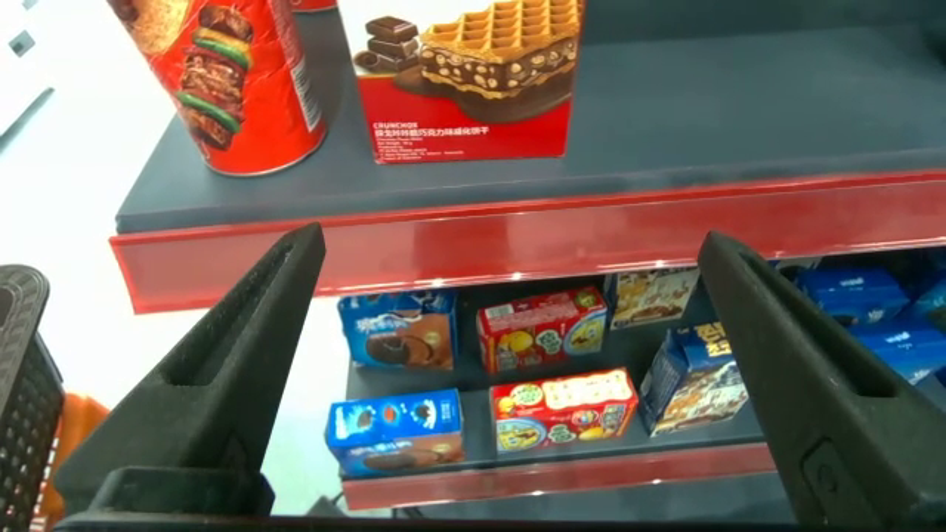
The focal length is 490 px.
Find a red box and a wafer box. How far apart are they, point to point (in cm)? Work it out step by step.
Red box: at (569, 408), depth ≈ 48.1 cm
Wafer box: at (464, 64), depth ≈ 20.2 cm
Difference in the image plane ≈ 24.4 cm
Depth difference = 48.1 - 20.2 = 27.9 cm
Distance = √(difference in the image plane² + depth difference²) = √(24.4² + 27.9²) = 37.1 cm
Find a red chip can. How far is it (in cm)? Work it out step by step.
Position in the image: (218, 45)
Edges: (168, 92), (302, 53)
Apparent size = √((302 - 168)² + (92 - 53)²) = 140 px
True size ≈ 6.1 cm
Depth = focal length · true size / apparent size = 490 · 6.1 / 140 = 21.4 cm
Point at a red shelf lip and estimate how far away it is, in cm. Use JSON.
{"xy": [727, 460], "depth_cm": 52.8}
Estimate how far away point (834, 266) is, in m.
0.537
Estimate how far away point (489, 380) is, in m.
0.590
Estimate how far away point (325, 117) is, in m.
0.269
